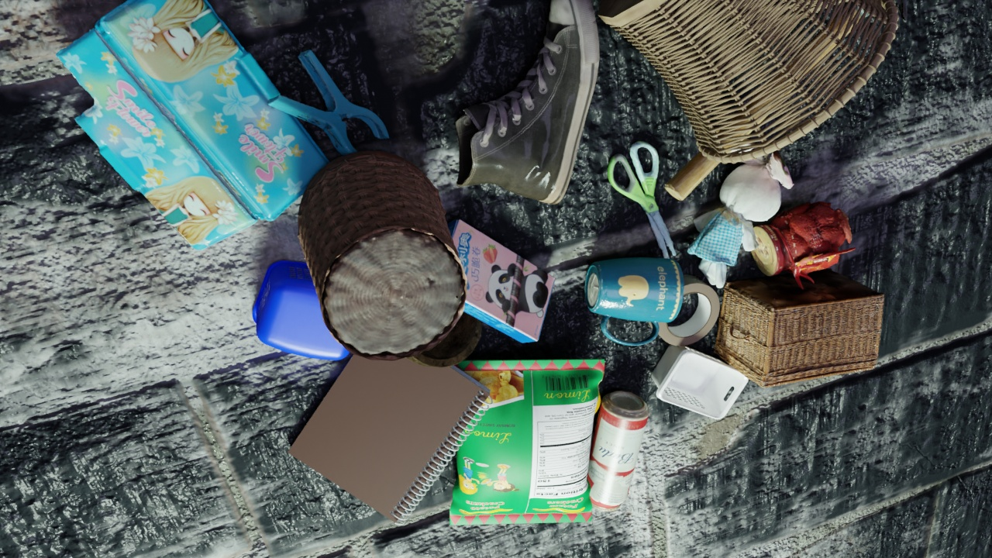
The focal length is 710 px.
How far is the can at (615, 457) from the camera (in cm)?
100.7
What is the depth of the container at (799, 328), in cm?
97.8
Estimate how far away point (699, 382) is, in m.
0.98
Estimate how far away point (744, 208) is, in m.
0.84
